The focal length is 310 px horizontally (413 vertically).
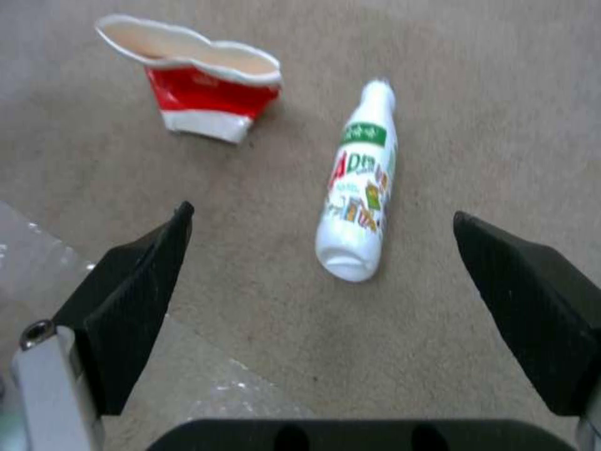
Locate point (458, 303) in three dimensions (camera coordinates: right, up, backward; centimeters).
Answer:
(10.7, -4.0, -20.9)

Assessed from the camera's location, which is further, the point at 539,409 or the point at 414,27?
the point at 414,27

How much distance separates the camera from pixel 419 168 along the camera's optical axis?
0.255m

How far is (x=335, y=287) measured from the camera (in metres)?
0.220

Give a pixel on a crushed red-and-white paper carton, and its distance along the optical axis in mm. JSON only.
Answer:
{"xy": [195, 94], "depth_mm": 276}

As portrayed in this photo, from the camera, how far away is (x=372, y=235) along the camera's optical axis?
19.5cm

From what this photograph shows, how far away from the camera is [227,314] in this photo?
0.217m

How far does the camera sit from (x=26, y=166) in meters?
0.281

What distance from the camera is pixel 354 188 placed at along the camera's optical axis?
20.3 cm

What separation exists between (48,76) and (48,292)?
0.679ft

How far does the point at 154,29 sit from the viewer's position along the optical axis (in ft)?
0.803

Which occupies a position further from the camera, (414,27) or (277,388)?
(414,27)

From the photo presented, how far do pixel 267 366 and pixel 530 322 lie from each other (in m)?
0.155

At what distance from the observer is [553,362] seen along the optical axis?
0.243 ft

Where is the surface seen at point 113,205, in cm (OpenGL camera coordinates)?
(-16.1, 1.3, -25.8)

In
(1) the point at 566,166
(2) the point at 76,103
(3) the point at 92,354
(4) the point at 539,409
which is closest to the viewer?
(3) the point at 92,354

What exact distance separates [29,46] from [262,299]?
1.236 ft

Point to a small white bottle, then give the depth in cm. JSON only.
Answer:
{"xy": [360, 188], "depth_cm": 20.3}

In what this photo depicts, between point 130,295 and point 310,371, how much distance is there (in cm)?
14.0
